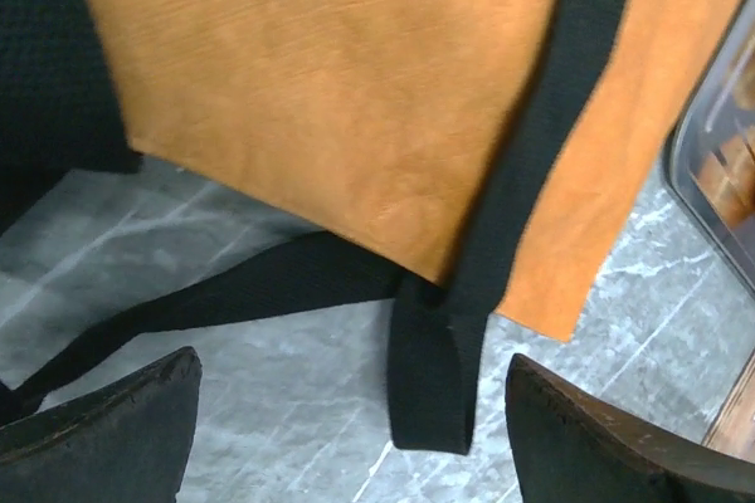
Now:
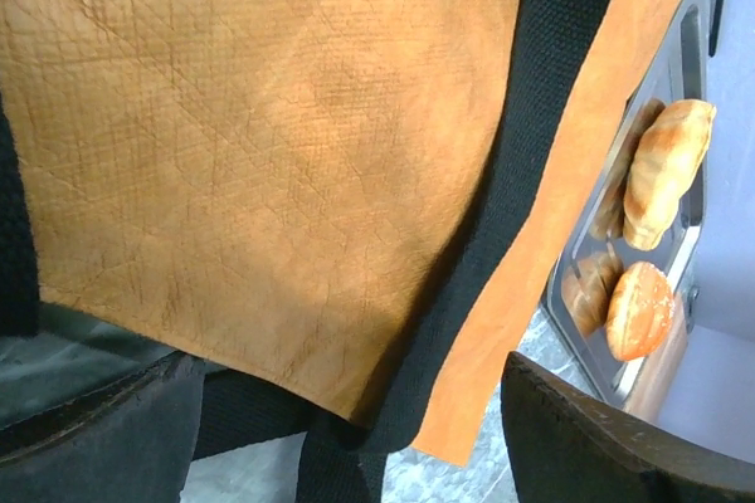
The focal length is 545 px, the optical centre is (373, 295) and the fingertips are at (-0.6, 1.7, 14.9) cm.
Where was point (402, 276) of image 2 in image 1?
[471, 136]
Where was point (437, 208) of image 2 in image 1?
[500, 61]
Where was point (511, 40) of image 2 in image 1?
out of view
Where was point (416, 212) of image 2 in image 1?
[477, 67]
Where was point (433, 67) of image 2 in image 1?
out of view
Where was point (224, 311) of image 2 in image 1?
[296, 167]
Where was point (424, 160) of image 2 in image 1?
[477, 8]
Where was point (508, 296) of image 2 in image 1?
[602, 160]
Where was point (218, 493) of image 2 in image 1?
[322, 346]
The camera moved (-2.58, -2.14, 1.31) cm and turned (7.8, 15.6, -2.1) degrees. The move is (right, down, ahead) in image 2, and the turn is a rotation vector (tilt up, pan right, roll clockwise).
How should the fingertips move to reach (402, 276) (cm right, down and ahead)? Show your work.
In image 1: (471, 136)
Lens distortion: small
Corrected for the turn = (471, 136) rotated by (-7.8, -15.6, 2.1) degrees = (325, 217)
Shift in x = 325 - 402 = -77 px
Pixels from centre = 325 - 373 = -48 px
Depth = (focal length * move right - pixels from centre * move ahead) / shift = (545 * (-2.58) - (-48) * 1.31) / (-77) = (-1406.1 - (-62.88)) / (-77) = -1343.22 / (-77) = 17.4 cm
Right of the camera = (x - centre x) * depth / focal length = (402 - 373) * 17.4 / 545 = 0.9 cm
Down from the camera = (y - centre y) * depth / focal length = (276 - 295) * 17.4 / 545 = -0.6 cm
From the fingertips = (right, down, depth) - fingertips = (0.9, -0.6, 17.4) - (-0.6, 1.7, 14.9) = (1.5, -2.3, 2.5) cm
If I closed now, would that point be between the fingertips? no
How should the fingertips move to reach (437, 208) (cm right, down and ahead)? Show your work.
In image 1: (500, 61)
Lens distortion: small
Corrected for the turn = (500, 61) rotated by (-7.8, -15.6, 2.1) degrees = (353, 151)
Shift in x = 353 - 437 = -84 px
Pixels from centre = 353 - 373 = -20 px
Depth = (focal length * move right - pixels from centre * move ahead) / shift = (545 * (-2.58) - (-20) * 1.31) / (-84) = (-1406.1 - (-26.2)) / (-84) = -1379.9 / (-84) = 16.4 cm
Right of the camera = (x - centre x) * depth / focal length = (437 - 373) * 16.4 / 545 = 1.9 cm
Down from the camera = (y - centre y) * depth / focal length = (208 - 295) * 16.4 / 545 = -2.6 cm
From the fingertips = (right, down, depth) - fingertips = (1.9, -2.6, 16.4) - (-0.6, 1.7, 14.9) = (2.5, -4.3, 1.5) cm
If I closed now, would that point be between the fingertips? no
